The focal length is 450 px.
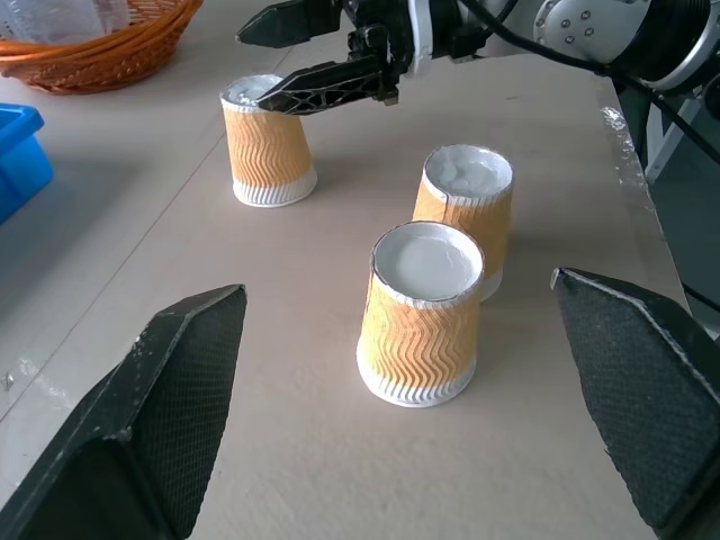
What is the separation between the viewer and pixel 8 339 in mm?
279

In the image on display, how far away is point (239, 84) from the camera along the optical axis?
30.6 cm

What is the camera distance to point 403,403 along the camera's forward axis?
24.0 cm

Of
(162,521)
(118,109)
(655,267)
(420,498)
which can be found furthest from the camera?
(118,109)

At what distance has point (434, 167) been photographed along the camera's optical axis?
0.237 meters

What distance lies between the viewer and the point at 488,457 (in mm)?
223

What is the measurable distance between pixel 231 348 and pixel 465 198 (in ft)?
0.549

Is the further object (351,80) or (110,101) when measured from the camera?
(110,101)

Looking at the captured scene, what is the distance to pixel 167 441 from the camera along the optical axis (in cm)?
6.4

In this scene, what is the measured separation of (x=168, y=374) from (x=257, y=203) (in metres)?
0.292

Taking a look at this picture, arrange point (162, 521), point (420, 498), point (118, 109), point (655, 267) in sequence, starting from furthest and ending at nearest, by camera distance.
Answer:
point (118, 109), point (655, 267), point (420, 498), point (162, 521)

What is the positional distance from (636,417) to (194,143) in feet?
1.379

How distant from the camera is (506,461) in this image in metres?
0.221

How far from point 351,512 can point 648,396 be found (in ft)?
0.578

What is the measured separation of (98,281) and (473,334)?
0.839ft

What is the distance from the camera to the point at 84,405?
6.1 cm

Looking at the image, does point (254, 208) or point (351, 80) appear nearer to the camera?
point (351, 80)

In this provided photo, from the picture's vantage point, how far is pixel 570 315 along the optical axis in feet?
0.317

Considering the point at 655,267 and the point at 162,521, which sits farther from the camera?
the point at 655,267

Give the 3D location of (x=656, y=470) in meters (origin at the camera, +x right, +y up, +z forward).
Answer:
(0.045, -0.030, 0.067)

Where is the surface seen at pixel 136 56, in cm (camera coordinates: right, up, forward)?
(-23.0, 22.3, 45.1)

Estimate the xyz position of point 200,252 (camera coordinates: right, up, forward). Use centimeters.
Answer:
(-11.6, 1.5, 32.3)

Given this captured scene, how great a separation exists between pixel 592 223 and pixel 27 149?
427 mm
